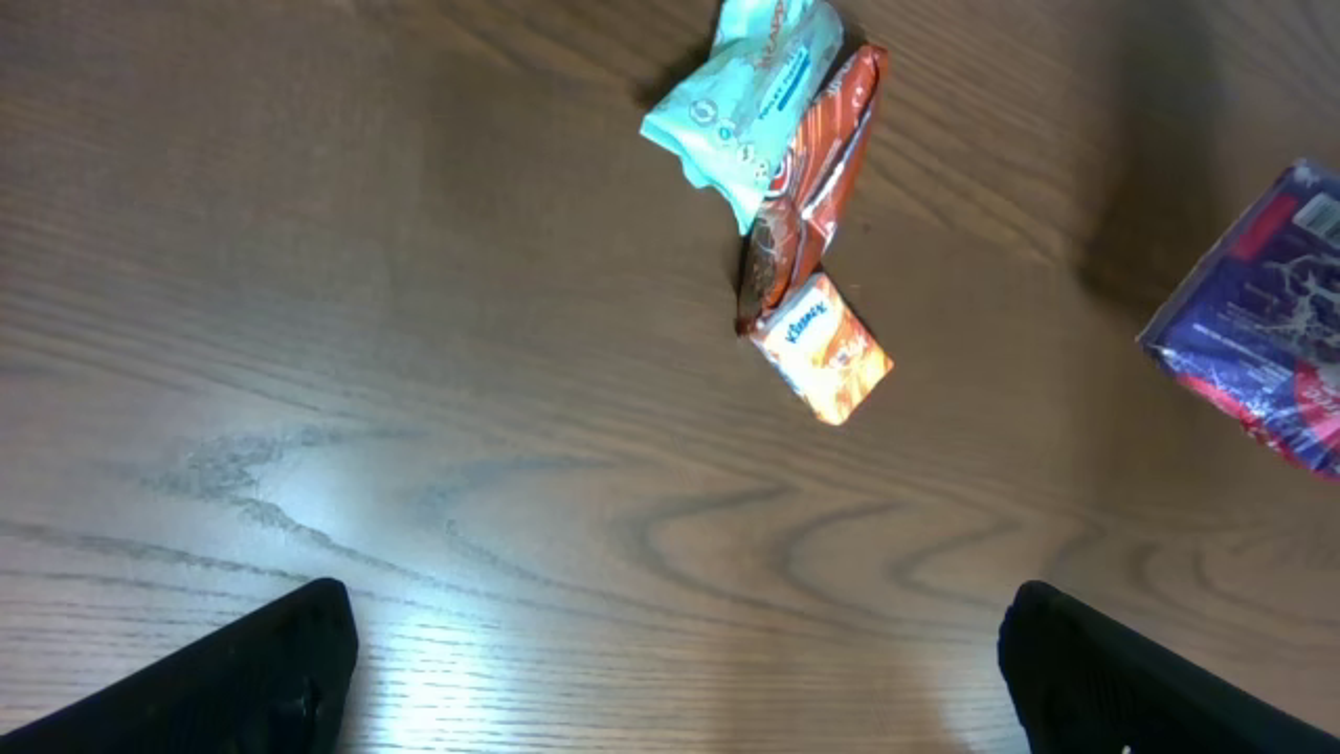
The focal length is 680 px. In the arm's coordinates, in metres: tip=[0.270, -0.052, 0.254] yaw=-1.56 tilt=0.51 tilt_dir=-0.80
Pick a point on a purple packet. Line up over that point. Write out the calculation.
Purple packet: pixel (1240, 334)
Where the gripper would land: (470, 389)
Error right in the picture ≈ 0.385 m
Error up in the picture ≈ 0.031 m
Picture right, in the arm's axes = (cos(yaw), sin(yaw)) = (cos(-1.56), sin(-1.56)) = (0.011, -1.000)
Picture up, in the arm's axes = (-sin(yaw), cos(yaw)) = (1.000, 0.011)
Move = error right × picture right + error up × picture up = 0.385 × (0.011, -1.000) + 0.031 × (1.000, 0.011) = (0.035, -0.385) m
New position = tip + move = (0.270, -0.052) + (0.035, -0.385) = (0.305, -0.437) m
Distance to move = √(0.035² + (-0.385)²) = 0.387 m
Lined up before moving (within 0.02 m)? 0.387 ≥ 0.02, so no
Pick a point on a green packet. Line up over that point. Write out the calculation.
Green packet: pixel (723, 122)
Where the gripper would land: (470, 389)
Error right in the picture ≈ 0.117 m
Error up in the picture ≈ 0.132 m
Picture right, in the arm's axes = (cos(yaw), sin(yaw)) = (cos(-1.56), sin(-1.56)) = (0.011, -1.000)
Picture up, in the arm's axes = (-sin(yaw), cos(yaw)) = (1.000, 0.011)
Move = error right × picture right + error up × picture up = 0.117 × (0.011, -1.000) + 0.132 × (1.000, 0.011) = (0.133, -0.116) m
New position = tip + move = (0.270, -0.052) + (0.133, -0.116) = (0.403, -0.168) m
Distance to move = √(0.133² + (-0.116)²) = 0.176 m
Lined up before moving (within 0.02 m)? 0.176 ≥ 0.02, so no
